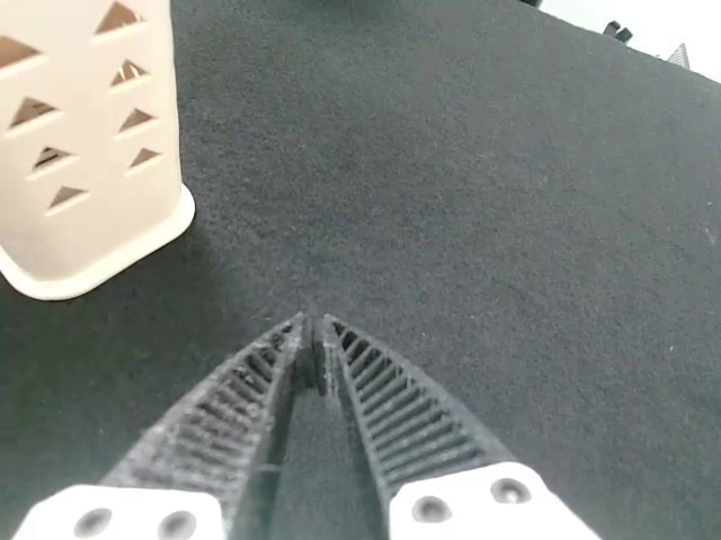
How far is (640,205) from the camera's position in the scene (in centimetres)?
28.2

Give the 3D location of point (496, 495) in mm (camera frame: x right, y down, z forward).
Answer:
(22, 37, 81)

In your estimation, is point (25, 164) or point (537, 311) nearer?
point (25, 164)

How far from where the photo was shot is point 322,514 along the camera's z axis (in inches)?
6.43

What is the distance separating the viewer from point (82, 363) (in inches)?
6.83

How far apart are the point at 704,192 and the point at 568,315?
148 mm

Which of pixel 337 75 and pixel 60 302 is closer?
pixel 60 302

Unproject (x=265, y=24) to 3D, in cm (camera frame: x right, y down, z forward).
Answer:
(-5.2, -14.0, 30.2)

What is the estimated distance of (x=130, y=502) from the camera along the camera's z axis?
75 millimetres

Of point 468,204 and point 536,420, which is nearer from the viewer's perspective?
point 536,420

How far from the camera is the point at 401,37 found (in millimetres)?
324

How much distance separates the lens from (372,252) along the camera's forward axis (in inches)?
8.87

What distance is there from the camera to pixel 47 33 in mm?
121

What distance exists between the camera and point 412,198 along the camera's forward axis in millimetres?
249

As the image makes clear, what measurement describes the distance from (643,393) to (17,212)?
23.8 centimetres

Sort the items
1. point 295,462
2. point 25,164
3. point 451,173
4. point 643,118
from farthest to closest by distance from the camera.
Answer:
point 643,118, point 451,173, point 295,462, point 25,164

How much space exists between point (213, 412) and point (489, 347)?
13.9 centimetres

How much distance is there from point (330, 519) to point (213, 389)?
8.4cm

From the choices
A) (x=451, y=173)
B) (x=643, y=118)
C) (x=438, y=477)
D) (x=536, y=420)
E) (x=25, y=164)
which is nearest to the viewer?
(x=438, y=477)

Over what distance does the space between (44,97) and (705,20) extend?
1.472m

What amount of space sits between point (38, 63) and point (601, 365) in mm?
223

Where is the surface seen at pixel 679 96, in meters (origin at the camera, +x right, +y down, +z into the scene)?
(0.229, -0.117, 0.361)

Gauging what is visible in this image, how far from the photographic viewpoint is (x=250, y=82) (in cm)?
27.1
